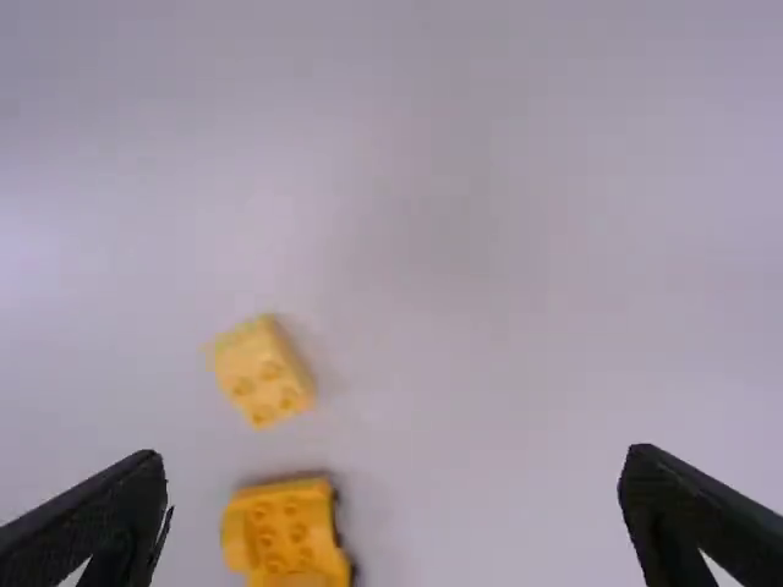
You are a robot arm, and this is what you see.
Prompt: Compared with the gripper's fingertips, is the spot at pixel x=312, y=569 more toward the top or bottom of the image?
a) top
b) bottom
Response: b)

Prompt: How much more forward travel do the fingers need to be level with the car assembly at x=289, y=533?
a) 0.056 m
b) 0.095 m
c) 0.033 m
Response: b)

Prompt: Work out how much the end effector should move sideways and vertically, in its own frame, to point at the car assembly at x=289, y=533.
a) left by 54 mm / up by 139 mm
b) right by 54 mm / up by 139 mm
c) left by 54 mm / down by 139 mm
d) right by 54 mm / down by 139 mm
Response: c)

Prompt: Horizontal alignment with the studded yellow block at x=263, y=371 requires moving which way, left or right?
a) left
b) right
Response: a)

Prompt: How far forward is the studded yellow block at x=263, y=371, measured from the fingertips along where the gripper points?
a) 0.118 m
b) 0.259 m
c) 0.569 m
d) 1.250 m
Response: a)

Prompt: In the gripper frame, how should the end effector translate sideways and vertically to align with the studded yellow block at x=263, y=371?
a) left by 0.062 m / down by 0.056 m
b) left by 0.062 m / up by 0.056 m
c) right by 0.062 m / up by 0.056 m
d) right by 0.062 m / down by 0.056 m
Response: a)

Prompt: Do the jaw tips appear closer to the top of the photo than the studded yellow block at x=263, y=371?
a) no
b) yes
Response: a)

